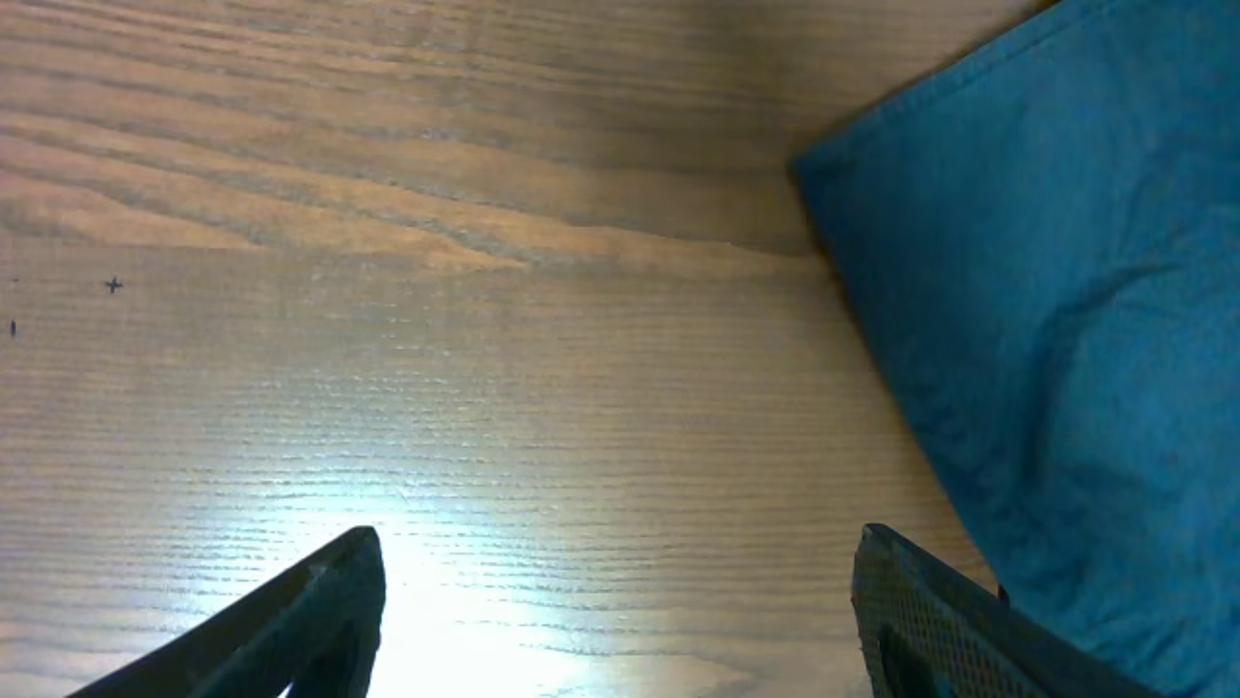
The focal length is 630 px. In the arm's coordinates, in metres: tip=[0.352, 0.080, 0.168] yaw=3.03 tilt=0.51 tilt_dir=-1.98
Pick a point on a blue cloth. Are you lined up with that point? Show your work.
Blue cloth: at (1022, 200)
Spot straight below the gripper: (549, 449)
Offset right in the image: about 0.220 m
Offset up in the image: about 0.115 m
Image right, in the arm's axes = (cos(yaw), sin(yaw)) = (cos(3.03), sin(3.03)) = (-0.994, 0.111)
Image up, in the arm's axes = (-sin(yaw), cos(yaw)) = (-0.111, -0.994)
Move = offset right * image right + offset up * image up = 0.220 * (-0.994, 0.111) + 0.115 * (-0.111, -0.994) = (-0.231, -0.090) m
New position = tip + move = (0.352, 0.080) + (-0.231, -0.090) = (0.121, -0.010) m
Distance to move = sqrt((-0.231)^2 + (-0.090)^2) = 0.248 m
Lined up (within 0.02 m)? 0.248 >= 0.02, so no
